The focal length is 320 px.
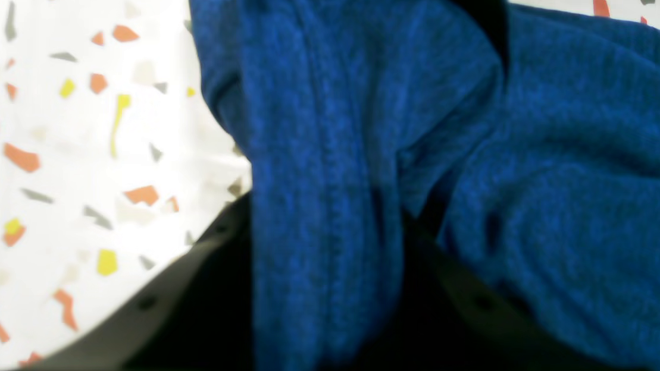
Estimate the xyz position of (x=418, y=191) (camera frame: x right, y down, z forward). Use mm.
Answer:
(32, 2, 118)

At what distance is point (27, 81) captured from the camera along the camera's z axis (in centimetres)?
13.0

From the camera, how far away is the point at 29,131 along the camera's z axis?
130 mm

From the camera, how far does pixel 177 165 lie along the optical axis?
133 mm

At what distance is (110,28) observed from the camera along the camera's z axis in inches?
5.21

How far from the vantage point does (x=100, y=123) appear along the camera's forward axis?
0.131m

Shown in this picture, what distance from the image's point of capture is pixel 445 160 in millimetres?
120

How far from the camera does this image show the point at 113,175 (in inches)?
5.18

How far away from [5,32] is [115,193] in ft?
0.269

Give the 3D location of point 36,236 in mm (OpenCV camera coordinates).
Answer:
(-124, 22, 130)

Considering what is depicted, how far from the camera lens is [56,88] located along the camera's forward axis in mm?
130

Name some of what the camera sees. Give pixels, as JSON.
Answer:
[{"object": "blue knit", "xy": [325, 219]}]

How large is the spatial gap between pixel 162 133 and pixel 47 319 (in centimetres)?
9.5

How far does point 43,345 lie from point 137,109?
4.34 inches

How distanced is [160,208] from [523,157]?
0.146 m
